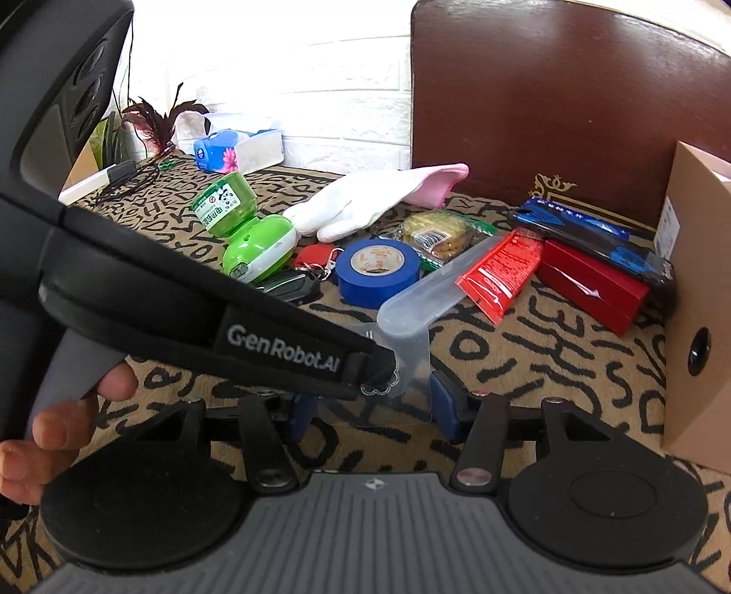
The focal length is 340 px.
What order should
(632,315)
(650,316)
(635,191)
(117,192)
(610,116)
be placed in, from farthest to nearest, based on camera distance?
(117,192) → (635,191) → (610,116) → (650,316) → (632,315)

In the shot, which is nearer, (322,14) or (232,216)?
(232,216)

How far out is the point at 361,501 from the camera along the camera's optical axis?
52mm

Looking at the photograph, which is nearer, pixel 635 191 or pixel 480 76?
pixel 635 191

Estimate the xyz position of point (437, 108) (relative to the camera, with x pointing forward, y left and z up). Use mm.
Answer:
(358, -74, 223)

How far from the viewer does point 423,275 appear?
0.239 m

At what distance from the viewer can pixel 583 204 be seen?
0.317 meters

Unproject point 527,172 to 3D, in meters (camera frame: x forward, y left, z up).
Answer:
(0.339, -0.171, 0.139)

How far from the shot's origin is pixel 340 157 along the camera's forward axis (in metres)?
0.487

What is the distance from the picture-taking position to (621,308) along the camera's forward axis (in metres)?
0.178

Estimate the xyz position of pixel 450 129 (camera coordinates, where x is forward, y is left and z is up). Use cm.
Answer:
(36.3, -9.0, 19.7)

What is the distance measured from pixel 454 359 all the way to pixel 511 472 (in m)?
0.072

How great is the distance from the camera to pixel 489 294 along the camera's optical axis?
0.688 ft

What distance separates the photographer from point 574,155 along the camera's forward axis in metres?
0.296

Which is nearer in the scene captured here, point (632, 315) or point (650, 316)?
point (632, 315)

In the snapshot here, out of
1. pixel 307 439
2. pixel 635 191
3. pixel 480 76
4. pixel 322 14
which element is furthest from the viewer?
pixel 322 14

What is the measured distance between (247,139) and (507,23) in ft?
1.318

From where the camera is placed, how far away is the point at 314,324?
7.7 cm

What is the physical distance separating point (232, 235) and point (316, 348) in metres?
0.182

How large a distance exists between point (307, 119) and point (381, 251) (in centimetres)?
35.7

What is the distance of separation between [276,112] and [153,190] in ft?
0.829

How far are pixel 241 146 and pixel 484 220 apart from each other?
379 millimetres

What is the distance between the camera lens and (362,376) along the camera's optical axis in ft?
0.319
